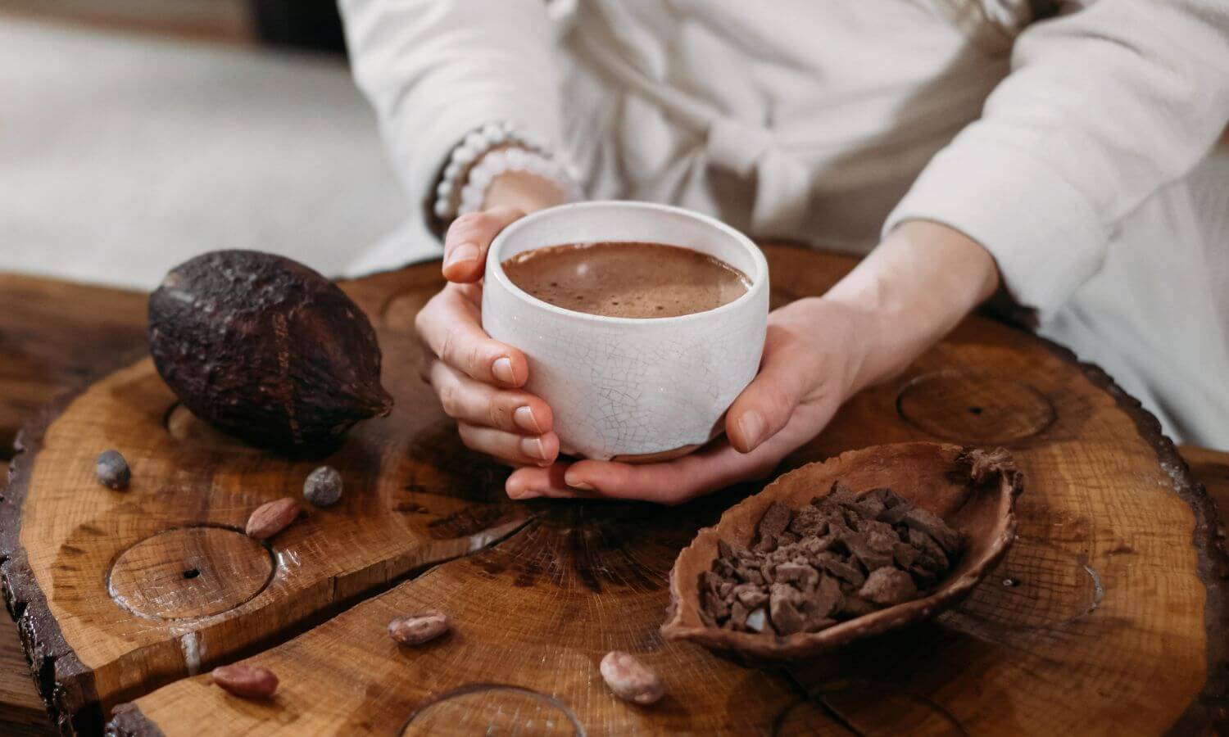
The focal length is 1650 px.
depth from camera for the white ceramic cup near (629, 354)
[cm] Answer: About 58.2 cm
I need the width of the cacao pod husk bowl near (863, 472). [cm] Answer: About 6.4 cm
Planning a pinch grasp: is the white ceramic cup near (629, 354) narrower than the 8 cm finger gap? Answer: No
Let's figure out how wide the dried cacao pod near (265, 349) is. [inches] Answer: About 2.8 in
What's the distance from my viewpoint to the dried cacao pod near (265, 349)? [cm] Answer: About 63.7 cm
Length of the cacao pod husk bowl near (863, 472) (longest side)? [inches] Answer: About 5.3 in
